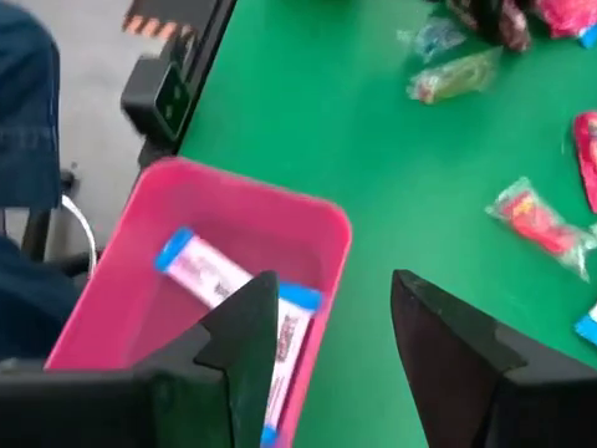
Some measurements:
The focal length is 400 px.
Is the separation between the blue-and-white wrapped sweet at <203, 274> and the camera under 14cm? True or false? false
Is the separation between point <246, 34> and the camera under 70cm? True or false? true
Is the separation between point <274, 35> and the camera under 48cm? True or false? true
